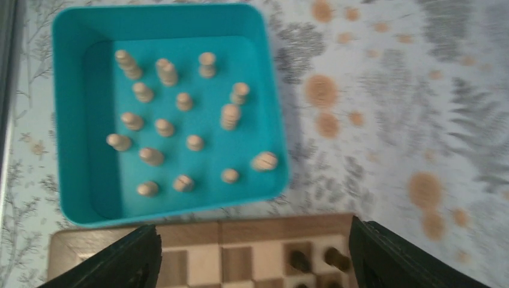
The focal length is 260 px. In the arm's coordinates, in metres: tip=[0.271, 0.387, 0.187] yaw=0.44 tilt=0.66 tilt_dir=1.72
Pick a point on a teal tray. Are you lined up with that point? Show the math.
Teal tray: at (174, 32)
Going straight down, the gripper lands at: (226, 209)
Gap right in the picture ≈ -0.060 m
Gap up in the picture ≈ 0.184 m
Picture right, in the arm's axes = (cos(yaw), sin(yaw)) = (cos(0.44), sin(0.44)) = (0.905, 0.426)
Picture up, in the arm's axes = (-sin(yaw), cos(yaw)) = (-0.426, 0.905)
Move = gap right × picture right + gap up × picture up = -0.060 × (0.905, 0.426) + 0.184 × (-0.426, 0.905) = (-0.133, 0.141) m
Target = tip + move = (0.271, 0.387) + (-0.133, 0.141) = (0.138, 0.528) m
Distance to move = √((-0.133)² + 0.141²) = 0.194 m
Lined up (within 0.02 m)? 0.194 ≥ 0.02, so no
